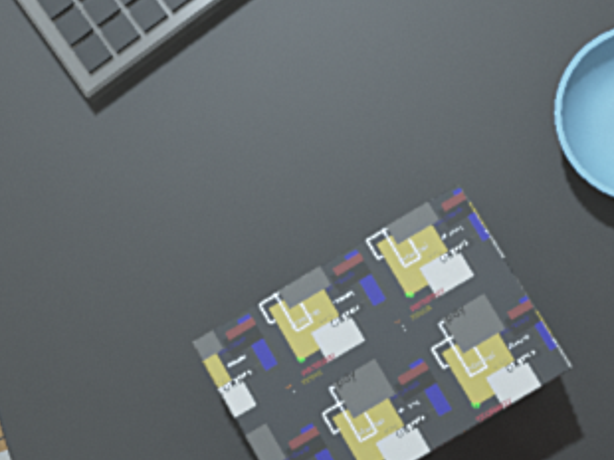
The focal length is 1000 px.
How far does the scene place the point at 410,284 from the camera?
489mm

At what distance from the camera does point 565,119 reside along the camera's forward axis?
20.71 inches

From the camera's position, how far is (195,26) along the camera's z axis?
569 mm

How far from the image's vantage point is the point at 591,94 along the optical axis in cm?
53.8

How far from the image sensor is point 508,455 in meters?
0.524

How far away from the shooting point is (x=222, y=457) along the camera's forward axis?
540mm
